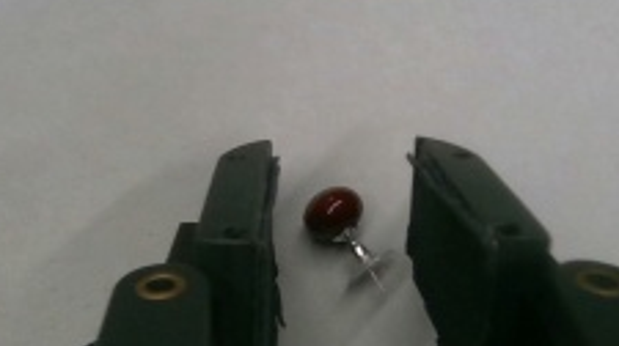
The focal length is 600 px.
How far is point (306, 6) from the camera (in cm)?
13.9
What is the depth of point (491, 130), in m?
0.129
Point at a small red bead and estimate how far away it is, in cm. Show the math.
Pixel: (334, 204)
Endpoints: (306, 225), (360, 198)
Span in the image = √((360 − 306)² + (225 − 198)²) = 60 px
True span ≈ 1.1 cm
Distance from the camera = focal length × true span ÷ span in the image = 600 × 1.1 ÷ 60 = 11.0 cm
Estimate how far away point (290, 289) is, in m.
0.110
